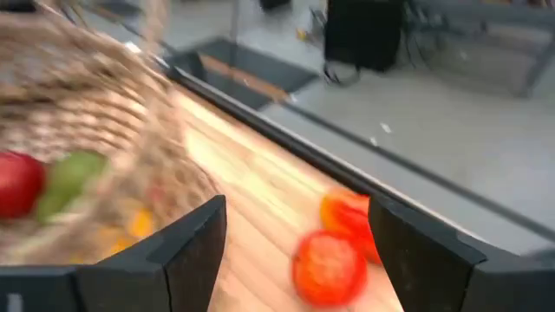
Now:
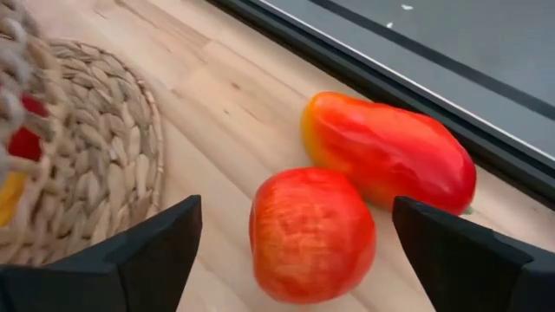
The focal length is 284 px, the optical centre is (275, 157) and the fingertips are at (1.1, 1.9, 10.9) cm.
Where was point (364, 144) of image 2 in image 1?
[358, 220]
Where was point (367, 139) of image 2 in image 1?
[359, 217]
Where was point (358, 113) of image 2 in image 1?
[354, 204]
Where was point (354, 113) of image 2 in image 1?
[352, 203]
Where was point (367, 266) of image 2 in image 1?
[364, 284]
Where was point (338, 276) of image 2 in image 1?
[349, 285]
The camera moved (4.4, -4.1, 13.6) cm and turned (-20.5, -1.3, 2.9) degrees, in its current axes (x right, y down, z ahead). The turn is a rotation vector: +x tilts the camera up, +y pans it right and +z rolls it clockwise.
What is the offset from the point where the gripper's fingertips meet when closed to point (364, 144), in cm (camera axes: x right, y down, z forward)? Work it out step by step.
In image 1: (358, 220)
Lens distortion: small
Corrected for the turn = (358, 220) rotated by (20.5, 1.3, -2.9) degrees = (365, 113)
Shift in y = 113 − 144 = -31 px
Pixels from centre = 113 − 157 = -44 px
Depth = (focal length × move down − pixels from centre × move ahead) ÷ shift = (284 × (-4.1) − (-44) × 13.6) ÷ (-31) = (-1164.4 − (-598.4)) ÷ (-31) = -566 ÷ (-31) = 18.3 cm
Right of the camera = (x − centre x) × depth ÷ focal length = (364 − 275) × 18.3 ÷ 284 = 5.7 cm
Down from the camera = (y − centre y) × depth ÷ focal length = (144 − 157) × 18.3 ÷ 284 = -0.8 cm
From the fingertips = (right, down, depth) − fingertips = (5.7, -0.8, 18.3) − (1.1, 1.9, 10.9) = (4.6, -2.7, 7.4) cm
Between the fingers? no
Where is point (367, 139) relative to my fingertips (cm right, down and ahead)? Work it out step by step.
In image 1: (359, 217)
Lens distortion: small
Corrected for the turn = (359, 217) rotated by (20.5, 1.3, -2.9) degrees = (366, 110)
Shift in y = 110 − 139 = -29 px
Pixels from centre = 110 − 157 = -47 px
Depth = (focal length × move down − pixels from centre × move ahead) ÷ shift = (284 × (-4.1) − (-47) × 13.6) ÷ (-29) = (-1164.4 − (-639.2)) ÷ (-29) = -525.2 ÷ (-29) = 18.1 cm
Right of the camera = (x − centre x) × depth ÷ focal length = (367 − 275) × 18.1 ÷ 284 = 5.9 cm
Down from the camera = (y − centre y) × depth ÷ focal length = (139 − 157) × 18.1 ÷ 284 = -1.1 cm
From the fingertips = (right, down, depth) − fingertips = (5.9, -1.1, 18.1) − (1.1, 1.9, 10.9) = (4.8, -3.0, 7.2) cm
Between the fingers? no
